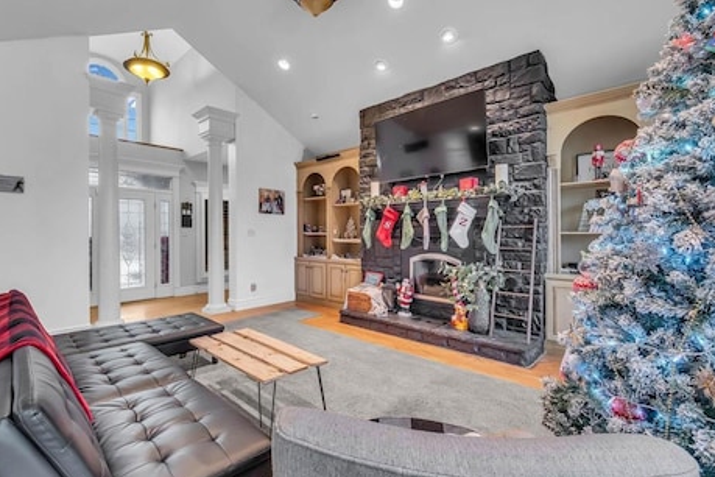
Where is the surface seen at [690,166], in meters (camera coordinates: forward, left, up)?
(1.33, -1.09, 0.25)

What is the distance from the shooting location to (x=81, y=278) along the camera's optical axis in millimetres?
3868

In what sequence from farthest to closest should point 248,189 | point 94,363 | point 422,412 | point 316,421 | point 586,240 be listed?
point 248,189 → point 586,240 → point 422,412 → point 94,363 → point 316,421

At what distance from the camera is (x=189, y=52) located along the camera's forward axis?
6.49m

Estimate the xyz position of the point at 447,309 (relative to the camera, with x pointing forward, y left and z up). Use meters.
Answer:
(4.48, -1.01, -0.81)

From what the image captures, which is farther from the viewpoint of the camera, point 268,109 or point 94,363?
point 268,109

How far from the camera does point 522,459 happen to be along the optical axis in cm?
60

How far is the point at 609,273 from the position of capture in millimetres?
1523

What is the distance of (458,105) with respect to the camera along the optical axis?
4242 millimetres

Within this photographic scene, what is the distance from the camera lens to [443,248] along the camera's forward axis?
446 cm

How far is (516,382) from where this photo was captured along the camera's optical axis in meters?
3.15

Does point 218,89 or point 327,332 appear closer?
point 327,332

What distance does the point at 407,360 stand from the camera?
357 cm

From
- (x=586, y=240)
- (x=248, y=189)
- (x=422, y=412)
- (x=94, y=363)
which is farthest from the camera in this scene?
(x=248, y=189)

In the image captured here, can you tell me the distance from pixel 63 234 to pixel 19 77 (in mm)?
1685

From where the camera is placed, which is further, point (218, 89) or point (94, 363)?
point (218, 89)

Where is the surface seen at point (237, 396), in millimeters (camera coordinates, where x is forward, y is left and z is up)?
(2692, 904, -1154)

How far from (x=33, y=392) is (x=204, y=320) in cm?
241

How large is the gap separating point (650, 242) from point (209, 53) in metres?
5.12

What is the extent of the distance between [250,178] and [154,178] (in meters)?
2.21

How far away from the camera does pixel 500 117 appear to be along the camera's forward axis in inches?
157

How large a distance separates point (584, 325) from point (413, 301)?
3.20m

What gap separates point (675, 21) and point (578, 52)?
7.97 feet
